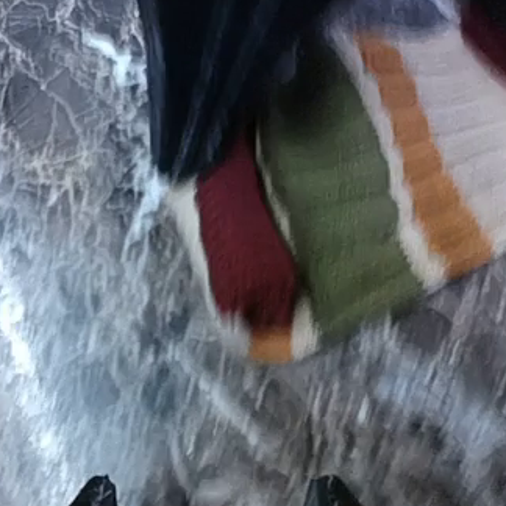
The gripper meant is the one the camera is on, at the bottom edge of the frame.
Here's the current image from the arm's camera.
**How far forward, along the gripper's axis, is the bundled striped sock at pixel x=406, y=160 from the tips of the jaws, in cm? Just the number.**
7.6

**Lateral offset, tool tip to the bundled striped sock at pixel x=406, y=160, in cm? Just the number. Positive means left.**
-5.4

**Estimate the vertical offset, in the gripper's own frame, from the end-effector axis to the bundled striped sock at pixel x=406, y=160. Answer in cm. Just the number. Use signs: + is up.**
4.3

